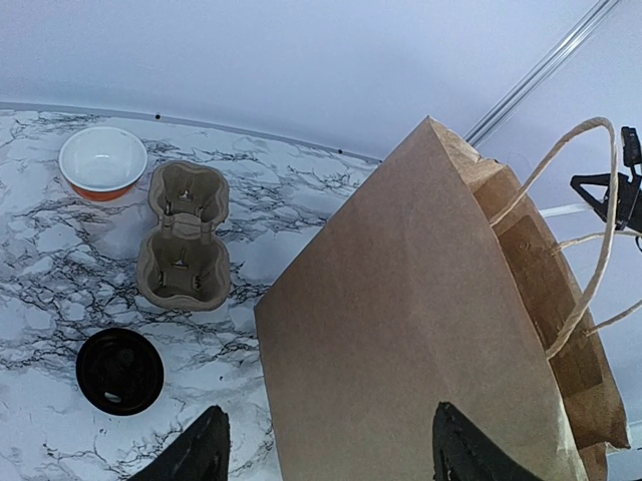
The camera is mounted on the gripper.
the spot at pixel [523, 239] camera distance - 26 centimetres
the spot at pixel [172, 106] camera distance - 53 centimetres
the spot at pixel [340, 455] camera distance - 23 centimetres
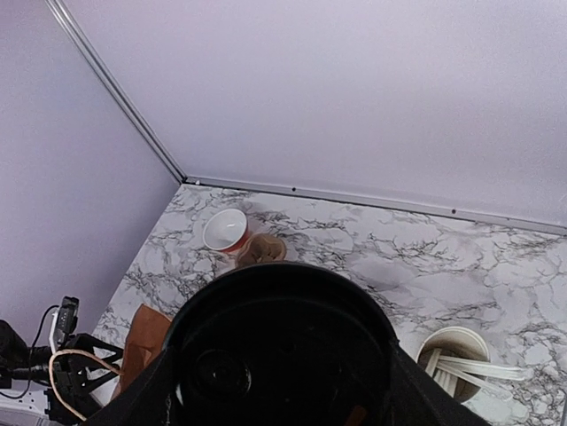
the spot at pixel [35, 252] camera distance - 62 centimetres
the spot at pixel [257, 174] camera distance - 85 centimetres
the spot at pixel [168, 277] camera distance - 76 centimetres
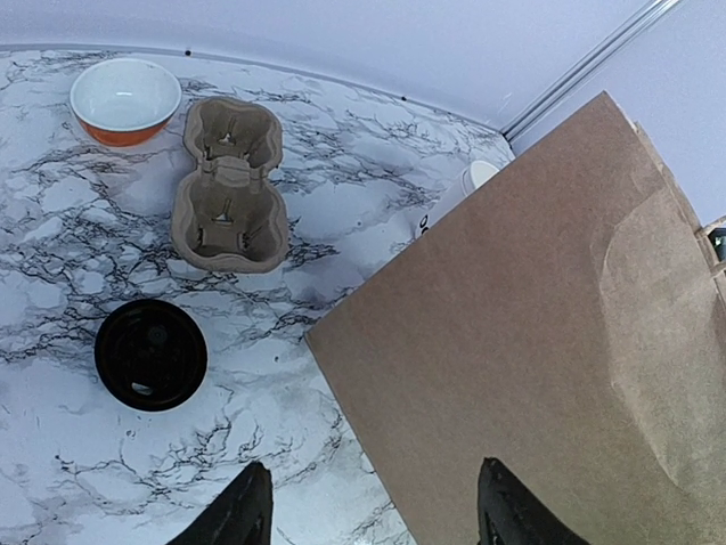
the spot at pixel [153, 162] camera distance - 35 centimetres
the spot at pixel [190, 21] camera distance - 43 centimetres
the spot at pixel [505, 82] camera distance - 73 centimetres
